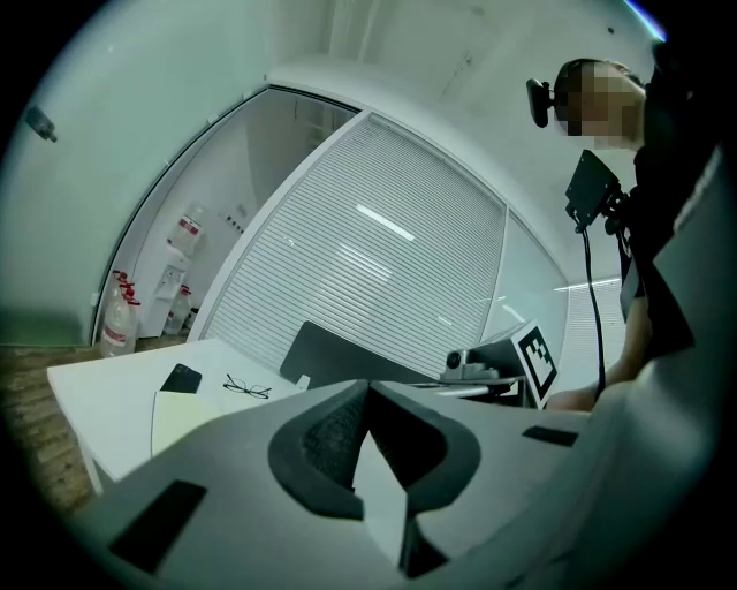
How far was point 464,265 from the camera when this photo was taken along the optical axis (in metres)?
0.88

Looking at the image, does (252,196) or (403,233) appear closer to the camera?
(403,233)

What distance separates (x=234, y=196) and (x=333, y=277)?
197.1cm

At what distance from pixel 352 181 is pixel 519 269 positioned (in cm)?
126.3

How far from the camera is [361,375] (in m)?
0.64

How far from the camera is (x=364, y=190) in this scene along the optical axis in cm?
80.9

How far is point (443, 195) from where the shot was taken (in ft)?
3.03

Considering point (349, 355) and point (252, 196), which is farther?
point (252, 196)

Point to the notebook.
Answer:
(183, 416)

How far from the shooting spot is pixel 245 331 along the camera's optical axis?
61.6cm

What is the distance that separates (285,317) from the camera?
0.66 metres

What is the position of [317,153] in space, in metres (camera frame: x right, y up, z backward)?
(-0.255, 0.729, -0.749)

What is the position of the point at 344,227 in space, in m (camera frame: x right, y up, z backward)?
(-0.097, 0.298, -0.762)

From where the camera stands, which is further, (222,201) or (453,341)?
(222,201)

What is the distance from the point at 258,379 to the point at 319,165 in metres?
1.01

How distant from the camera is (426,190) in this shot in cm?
89.8

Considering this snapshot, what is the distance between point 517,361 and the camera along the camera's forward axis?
0.10 m

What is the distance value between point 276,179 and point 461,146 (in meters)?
2.47
